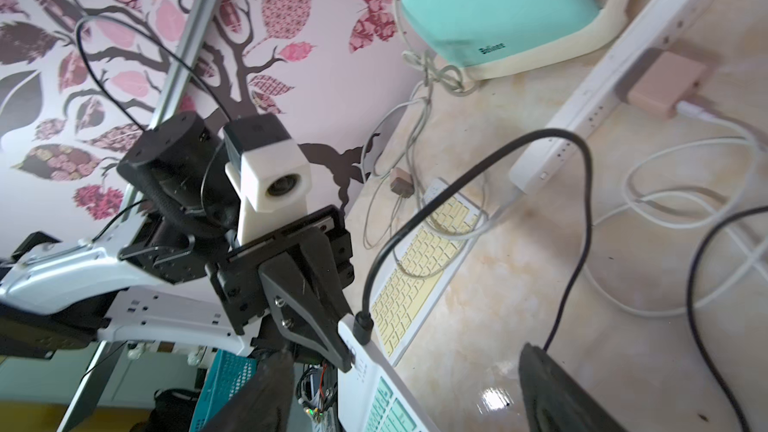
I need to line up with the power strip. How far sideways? right: 23.4 cm
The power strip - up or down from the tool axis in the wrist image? up
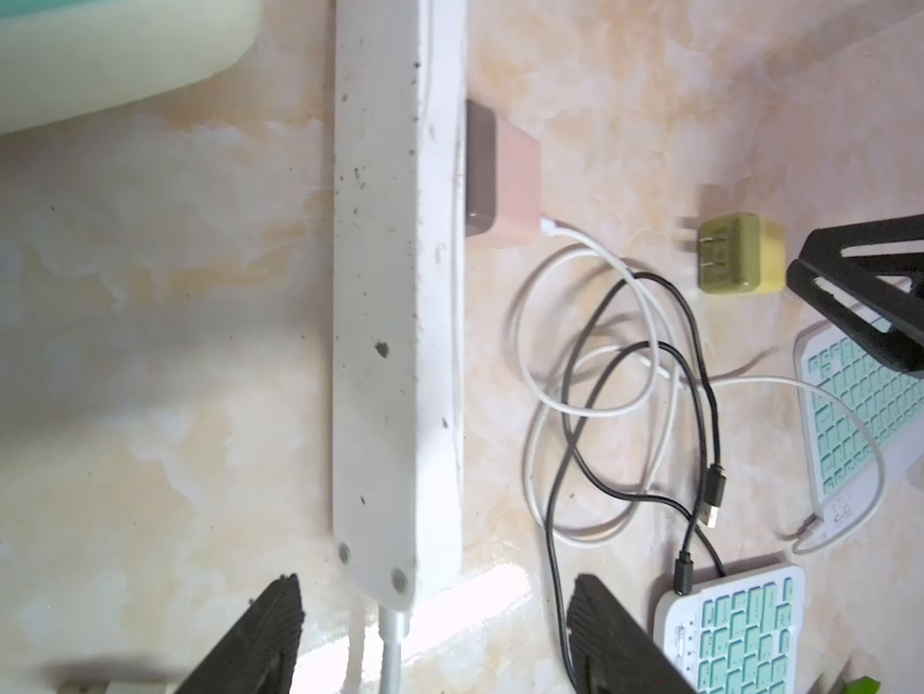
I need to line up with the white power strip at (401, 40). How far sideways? left: 0.9 cm
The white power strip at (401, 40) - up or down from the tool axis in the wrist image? up
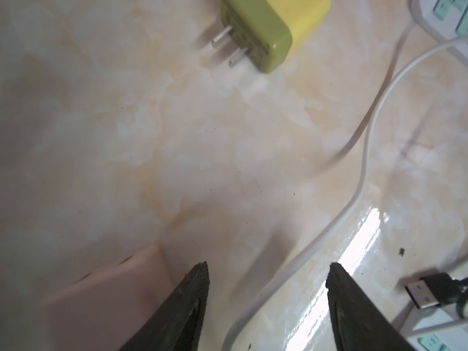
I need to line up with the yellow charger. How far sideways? right: 0.3 cm
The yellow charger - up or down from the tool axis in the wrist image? up
